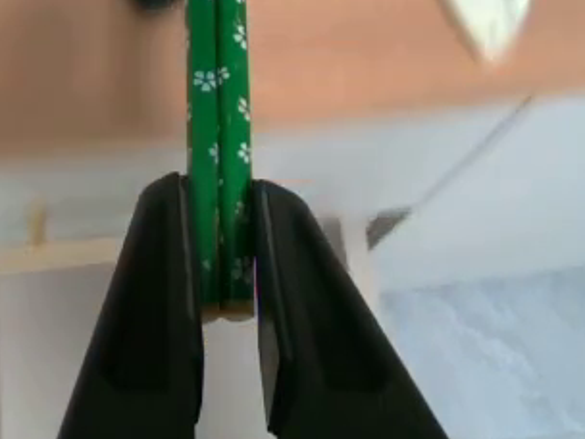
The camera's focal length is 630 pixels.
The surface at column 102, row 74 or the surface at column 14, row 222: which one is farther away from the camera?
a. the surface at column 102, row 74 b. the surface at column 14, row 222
b.

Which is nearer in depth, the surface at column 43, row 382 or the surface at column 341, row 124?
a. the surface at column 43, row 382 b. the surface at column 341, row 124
b.

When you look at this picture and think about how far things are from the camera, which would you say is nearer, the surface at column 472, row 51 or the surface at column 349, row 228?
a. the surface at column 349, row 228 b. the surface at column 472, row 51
b.

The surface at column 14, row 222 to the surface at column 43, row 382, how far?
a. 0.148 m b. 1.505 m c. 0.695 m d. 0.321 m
d.

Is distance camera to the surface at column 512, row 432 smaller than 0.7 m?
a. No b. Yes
a.

